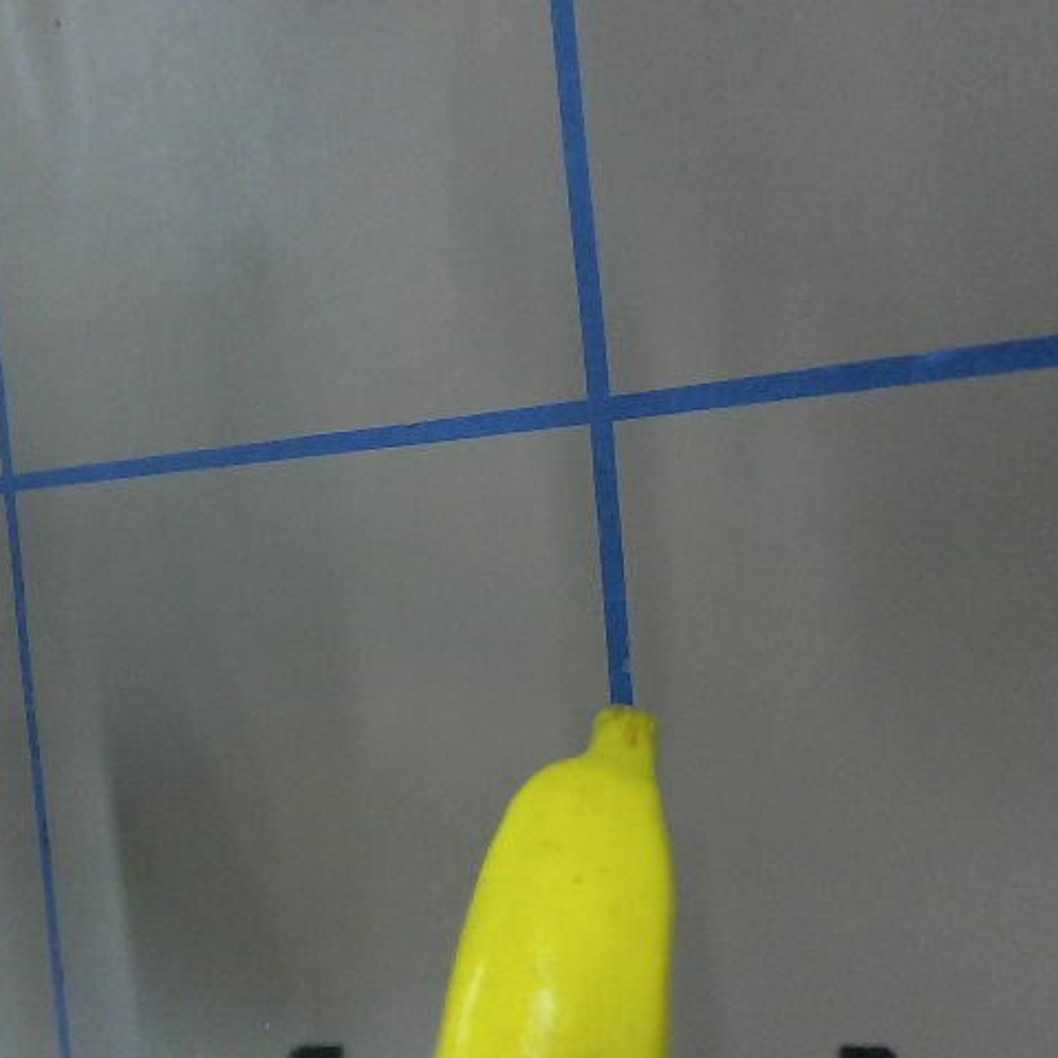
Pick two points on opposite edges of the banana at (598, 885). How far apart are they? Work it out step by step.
Actual size ≈ 3.0 cm
Edge pixels: (478, 880), (672, 889)
Size in the image = √((672 − 478)² + (889 − 880)²) = 194 px
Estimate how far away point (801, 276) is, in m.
0.36
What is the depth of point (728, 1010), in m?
0.40
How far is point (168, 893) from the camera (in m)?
0.57
